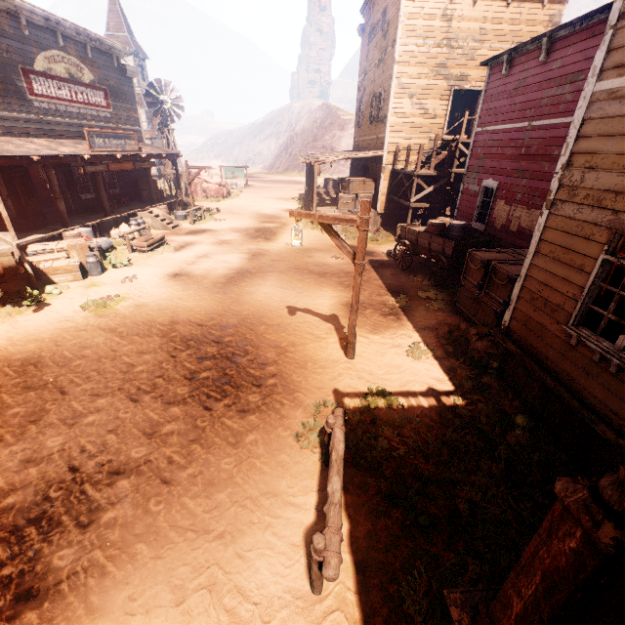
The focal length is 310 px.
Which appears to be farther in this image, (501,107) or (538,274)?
(501,107)

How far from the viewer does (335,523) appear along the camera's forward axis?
10.1 ft

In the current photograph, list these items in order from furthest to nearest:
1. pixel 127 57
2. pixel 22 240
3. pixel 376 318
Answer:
pixel 127 57, pixel 22 240, pixel 376 318

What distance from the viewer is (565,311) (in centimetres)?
480

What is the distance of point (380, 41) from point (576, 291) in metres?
20.4

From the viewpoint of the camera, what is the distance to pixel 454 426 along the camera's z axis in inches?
211

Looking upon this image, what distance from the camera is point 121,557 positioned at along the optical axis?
11.6ft

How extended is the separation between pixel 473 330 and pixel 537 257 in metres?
2.72

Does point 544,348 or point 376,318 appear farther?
point 376,318

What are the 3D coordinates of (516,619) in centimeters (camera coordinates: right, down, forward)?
(129, 195, 198)

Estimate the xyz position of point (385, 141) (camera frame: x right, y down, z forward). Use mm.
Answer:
(4009, -9443, 17219)

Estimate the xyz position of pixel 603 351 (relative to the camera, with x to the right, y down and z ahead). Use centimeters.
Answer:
(384, 51, 413)

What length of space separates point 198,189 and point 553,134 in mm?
26665

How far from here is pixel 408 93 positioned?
53.4 feet

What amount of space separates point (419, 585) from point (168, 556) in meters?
2.80

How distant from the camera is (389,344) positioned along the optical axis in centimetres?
762

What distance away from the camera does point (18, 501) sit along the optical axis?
4.06 metres

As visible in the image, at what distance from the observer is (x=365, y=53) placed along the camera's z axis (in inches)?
858

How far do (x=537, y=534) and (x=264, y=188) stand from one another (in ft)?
126

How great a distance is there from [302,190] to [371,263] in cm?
2541

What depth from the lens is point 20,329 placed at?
25.4 feet

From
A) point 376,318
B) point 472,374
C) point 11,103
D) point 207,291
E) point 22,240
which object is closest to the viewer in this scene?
point 472,374

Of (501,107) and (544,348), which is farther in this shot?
(501,107)
